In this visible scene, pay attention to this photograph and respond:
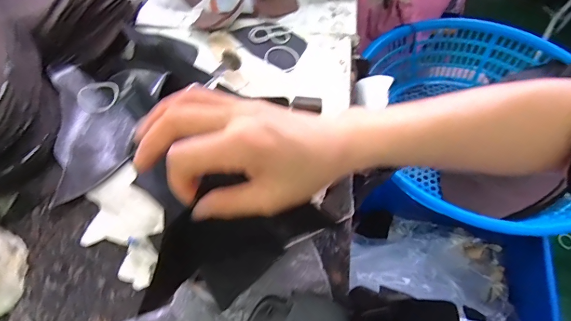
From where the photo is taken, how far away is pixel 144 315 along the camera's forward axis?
1.022 ft

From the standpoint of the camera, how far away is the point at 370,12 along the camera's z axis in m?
0.86

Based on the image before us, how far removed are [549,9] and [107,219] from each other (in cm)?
239.7

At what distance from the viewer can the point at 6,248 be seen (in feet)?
1.06

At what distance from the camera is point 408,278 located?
2.324 feet

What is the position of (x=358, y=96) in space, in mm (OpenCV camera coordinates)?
(107, -93, 523)

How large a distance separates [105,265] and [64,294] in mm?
40

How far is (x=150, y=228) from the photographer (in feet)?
1.13

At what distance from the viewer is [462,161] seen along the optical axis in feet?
0.95

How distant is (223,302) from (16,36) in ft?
1.18

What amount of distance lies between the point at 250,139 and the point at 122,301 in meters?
0.21

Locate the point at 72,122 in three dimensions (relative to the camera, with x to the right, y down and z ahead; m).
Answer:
(-0.257, -0.046, 0.429)

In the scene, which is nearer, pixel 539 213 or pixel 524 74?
pixel 539 213

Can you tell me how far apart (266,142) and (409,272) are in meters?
0.61

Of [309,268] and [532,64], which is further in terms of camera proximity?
[532,64]

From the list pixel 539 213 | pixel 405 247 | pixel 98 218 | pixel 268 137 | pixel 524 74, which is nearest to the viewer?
pixel 268 137

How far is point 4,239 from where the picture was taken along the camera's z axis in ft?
1.08

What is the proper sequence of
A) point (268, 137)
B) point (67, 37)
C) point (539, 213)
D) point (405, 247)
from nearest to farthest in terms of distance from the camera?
point (268, 137) → point (67, 37) → point (539, 213) → point (405, 247)

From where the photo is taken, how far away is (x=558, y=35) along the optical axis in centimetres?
203.3

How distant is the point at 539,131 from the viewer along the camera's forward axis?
0.27 metres

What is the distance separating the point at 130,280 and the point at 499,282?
2.394 feet

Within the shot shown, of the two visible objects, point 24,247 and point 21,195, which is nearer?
point 24,247

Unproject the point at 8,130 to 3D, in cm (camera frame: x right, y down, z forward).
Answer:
(-27.1, -2.9, 34.8)
